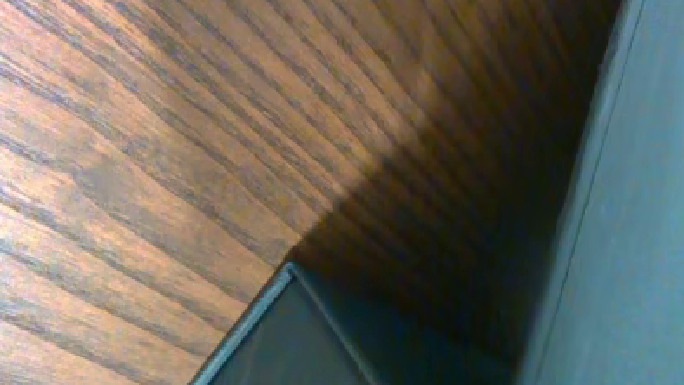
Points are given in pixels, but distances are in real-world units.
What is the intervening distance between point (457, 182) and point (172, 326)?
88mm

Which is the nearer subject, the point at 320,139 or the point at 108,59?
the point at 108,59

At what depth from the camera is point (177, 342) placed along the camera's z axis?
0.150 meters

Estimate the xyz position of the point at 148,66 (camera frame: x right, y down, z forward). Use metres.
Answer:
(-0.038, -0.024, 0.117)

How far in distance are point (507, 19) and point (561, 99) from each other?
0.118 feet

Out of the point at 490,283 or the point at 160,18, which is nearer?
the point at 160,18

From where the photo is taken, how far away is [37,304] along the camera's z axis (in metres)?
0.129

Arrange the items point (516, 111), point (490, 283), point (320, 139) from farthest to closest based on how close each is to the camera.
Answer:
point (490, 283), point (516, 111), point (320, 139)

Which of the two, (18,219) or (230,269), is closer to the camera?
(18,219)

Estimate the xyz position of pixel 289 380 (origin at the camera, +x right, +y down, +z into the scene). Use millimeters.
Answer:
(-13, 45, 134)

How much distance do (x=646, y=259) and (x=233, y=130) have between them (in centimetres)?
10.0

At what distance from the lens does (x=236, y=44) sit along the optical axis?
12.2cm

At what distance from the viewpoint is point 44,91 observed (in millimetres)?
111

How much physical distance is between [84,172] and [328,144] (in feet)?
0.178

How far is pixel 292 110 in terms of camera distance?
13.4cm

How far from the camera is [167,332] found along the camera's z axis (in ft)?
0.482

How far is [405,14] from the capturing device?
13.4cm

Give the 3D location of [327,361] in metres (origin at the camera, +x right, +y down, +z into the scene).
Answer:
(-0.003, 0.039, 0.127)

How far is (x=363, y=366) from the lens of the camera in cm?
11.9

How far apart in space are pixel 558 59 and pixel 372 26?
62mm

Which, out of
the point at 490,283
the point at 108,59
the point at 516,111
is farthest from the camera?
the point at 490,283

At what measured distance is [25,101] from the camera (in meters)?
0.111
